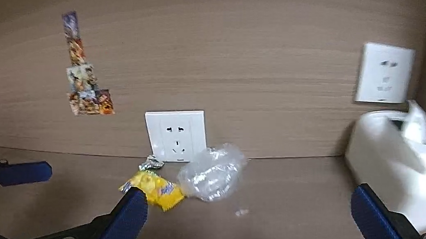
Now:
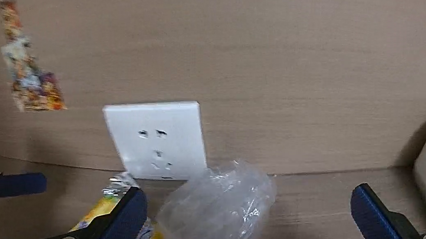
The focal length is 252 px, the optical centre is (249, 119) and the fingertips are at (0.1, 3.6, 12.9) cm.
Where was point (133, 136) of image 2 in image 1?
[163, 131]
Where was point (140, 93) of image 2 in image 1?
[169, 104]
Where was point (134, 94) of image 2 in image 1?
[165, 105]
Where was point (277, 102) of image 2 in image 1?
[250, 111]
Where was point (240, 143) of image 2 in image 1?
[229, 138]
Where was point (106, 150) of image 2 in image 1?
[141, 142]
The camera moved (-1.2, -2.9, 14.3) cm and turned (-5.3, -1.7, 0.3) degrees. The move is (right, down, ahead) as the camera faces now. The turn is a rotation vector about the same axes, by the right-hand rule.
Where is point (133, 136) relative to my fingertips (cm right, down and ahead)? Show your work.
Same point in image 1: (163, 131)
Lens distortion: significant, but it mostly cancels in the depth
Corrected for the turn = (163, 131) rotated by (5.3, 1.7, -0.3) degrees = (171, 108)
Parallax in x = 171 − 133 = 38 px
Pixels from centre = 171 − 249 = -78 px
Depth = (focal length × move right − pixels from centre × move ahead) / parallax = (252 × (-1.2) − (-78) × 14.3) / 38 = (-302.4 − (-1115.4)) / 38 = 813 / 38 = 21.4 cm
Right of the camera ≈ -10.7 cm
Down from the camera ≈ 1.7 cm
Offset = (right, down, depth) − fingertips = (-10.7, 1.7, 21.4) − (0.1, 3.6, 12.9) = (-10.8, -1.9, 8.5) cm
Is that point where the fingertips would close? no
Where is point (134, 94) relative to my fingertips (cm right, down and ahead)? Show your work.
Same point in image 1: (165, 105)
Lens distortion: too large to triangulate
Estimated depth ≈ 19.1 cm
Right of the camera ≈ -9.4 cm
Down from the camera ≈ -2.0 cm
Offset = (right, down, depth) − fingertips = (-9.4, -2.0, 19.1) − (0.1, 3.6, 12.9) = (-9.5, -5.6, 6.2) cm
Is that point where the fingertips would close? no
